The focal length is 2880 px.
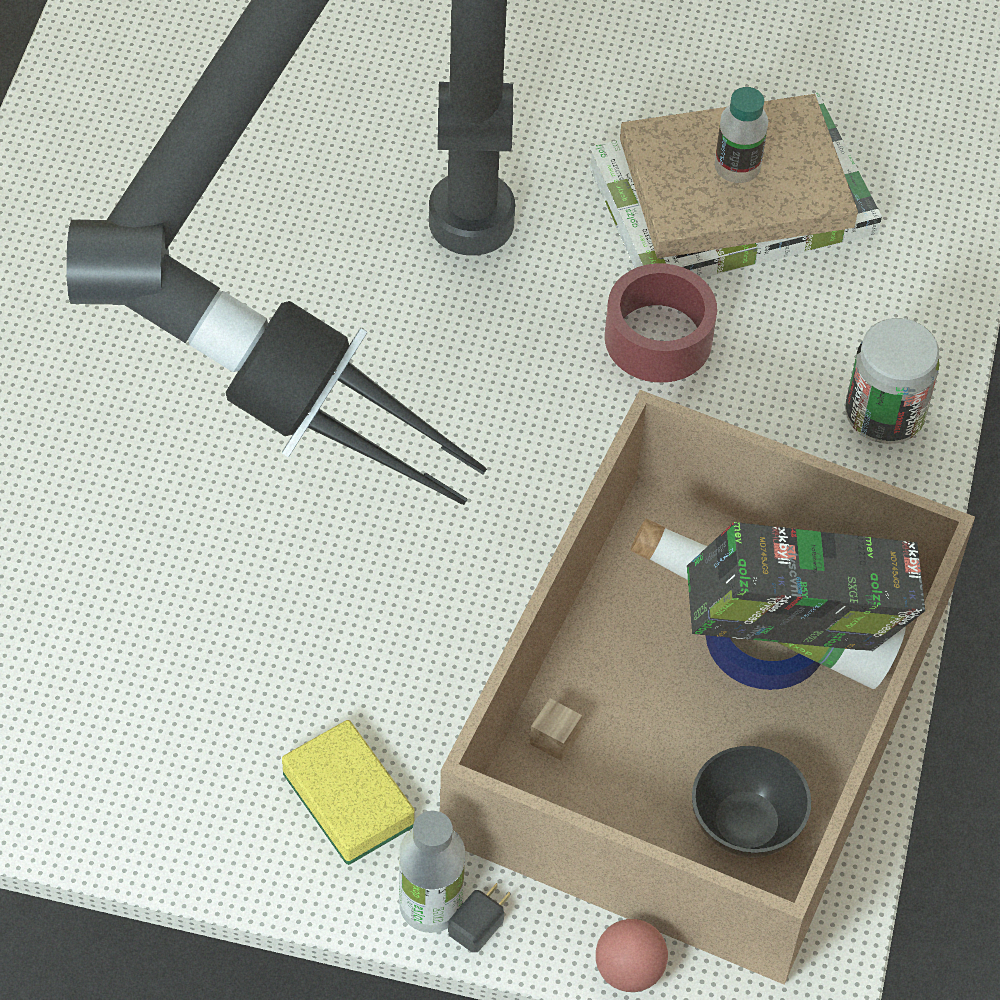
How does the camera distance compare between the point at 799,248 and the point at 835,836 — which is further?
the point at 799,248

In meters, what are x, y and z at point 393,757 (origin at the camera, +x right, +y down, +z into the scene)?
(-0.088, 0.212, 2.372)

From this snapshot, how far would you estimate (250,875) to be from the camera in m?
2.309

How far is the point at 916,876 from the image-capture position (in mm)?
3007

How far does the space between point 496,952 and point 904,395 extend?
0.608 metres

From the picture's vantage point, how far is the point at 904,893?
117.95 inches

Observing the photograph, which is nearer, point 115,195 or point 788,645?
point 788,645

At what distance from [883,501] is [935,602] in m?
0.110

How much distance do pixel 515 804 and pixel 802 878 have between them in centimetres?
26.0

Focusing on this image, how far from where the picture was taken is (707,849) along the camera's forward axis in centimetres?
233.1

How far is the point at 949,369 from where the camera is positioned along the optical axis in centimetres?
260.6

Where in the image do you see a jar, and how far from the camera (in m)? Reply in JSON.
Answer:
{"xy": [892, 381], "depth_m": 2.480}

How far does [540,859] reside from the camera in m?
2.281

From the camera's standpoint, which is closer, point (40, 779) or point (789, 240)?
point (40, 779)

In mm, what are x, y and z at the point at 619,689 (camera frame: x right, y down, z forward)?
(100, 158, 2410)

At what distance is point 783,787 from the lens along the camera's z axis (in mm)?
2344

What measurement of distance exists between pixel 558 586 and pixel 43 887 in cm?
48.0

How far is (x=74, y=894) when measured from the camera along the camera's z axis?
2303 mm
